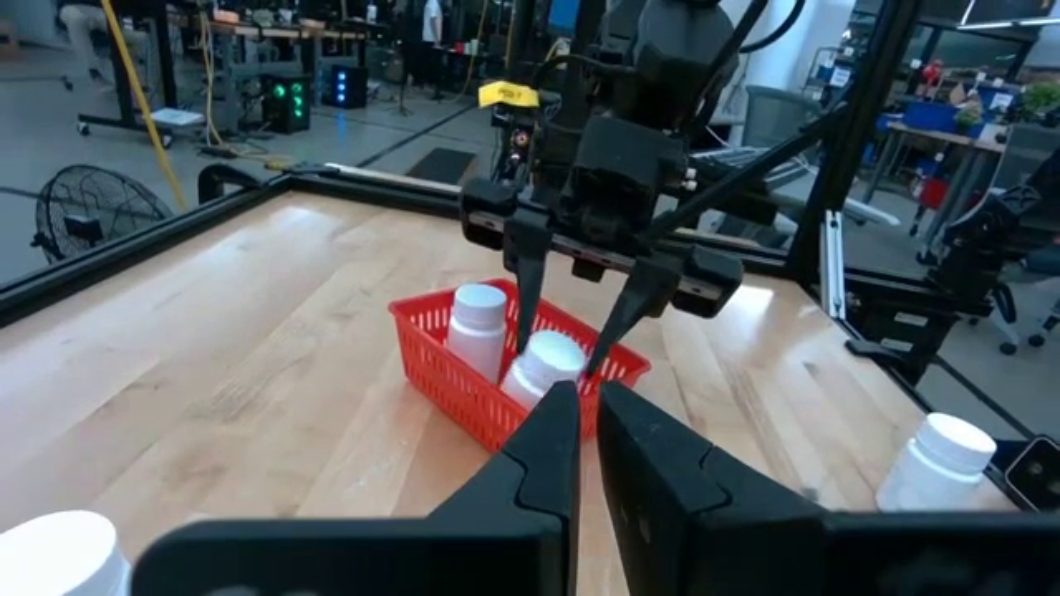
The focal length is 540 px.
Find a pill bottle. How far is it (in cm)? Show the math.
Location: (550, 363)
Endpoints: (522, 402), (568, 337)
Span in pixels = sqrt((568 - 522)**2 + (402 - 337)**2) = 80 px
Actual span ~ 5.0 cm
Distance = focal length * actual span / span in pixels = 540 * 5.0 / 80 = 33.8 cm
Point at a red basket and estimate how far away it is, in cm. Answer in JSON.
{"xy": [469, 398], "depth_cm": 33.3}
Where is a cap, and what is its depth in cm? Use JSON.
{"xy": [951, 439], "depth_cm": 30.8}
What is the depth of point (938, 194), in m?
3.367
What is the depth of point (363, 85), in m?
4.435
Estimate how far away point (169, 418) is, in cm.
31.6
